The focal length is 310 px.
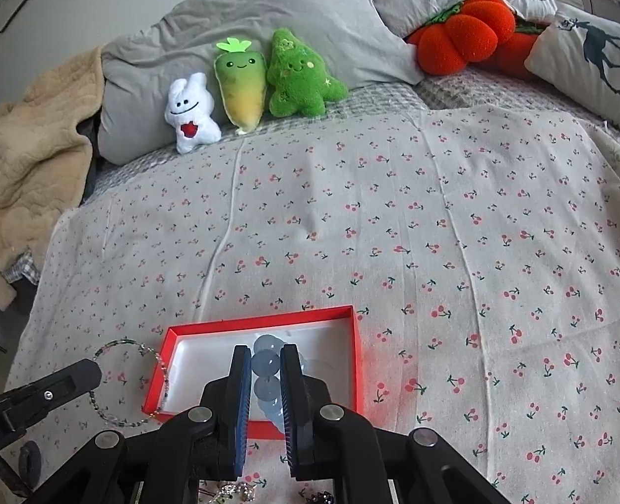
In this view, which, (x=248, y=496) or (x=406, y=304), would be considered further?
(x=406, y=304)

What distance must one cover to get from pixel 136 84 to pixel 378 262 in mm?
807

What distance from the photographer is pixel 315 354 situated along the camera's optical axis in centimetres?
23.1

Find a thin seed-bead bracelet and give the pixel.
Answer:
[130,381]

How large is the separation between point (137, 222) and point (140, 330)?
24.6 cm

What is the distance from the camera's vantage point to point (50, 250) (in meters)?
0.600

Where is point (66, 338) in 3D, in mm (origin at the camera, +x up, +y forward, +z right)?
(-136, 366, -395)

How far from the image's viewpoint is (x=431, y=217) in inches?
13.73

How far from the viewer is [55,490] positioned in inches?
1.24

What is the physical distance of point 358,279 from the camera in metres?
0.310

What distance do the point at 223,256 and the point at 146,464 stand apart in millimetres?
341

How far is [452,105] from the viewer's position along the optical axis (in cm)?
52.1

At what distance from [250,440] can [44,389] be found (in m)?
0.183

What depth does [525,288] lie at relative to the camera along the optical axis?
24.8 cm

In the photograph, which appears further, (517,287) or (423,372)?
(517,287)

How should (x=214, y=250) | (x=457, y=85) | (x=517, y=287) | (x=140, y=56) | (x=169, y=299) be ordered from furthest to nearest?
1. (x=140, y=56)
2. (x=457, y=85)
3. (x=214, y=250)
4. (x=169, y=299)
5. (x=517, y=287)

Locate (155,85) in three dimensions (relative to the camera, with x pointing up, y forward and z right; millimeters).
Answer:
(457, 647, -387)

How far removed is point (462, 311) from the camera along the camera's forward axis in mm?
258
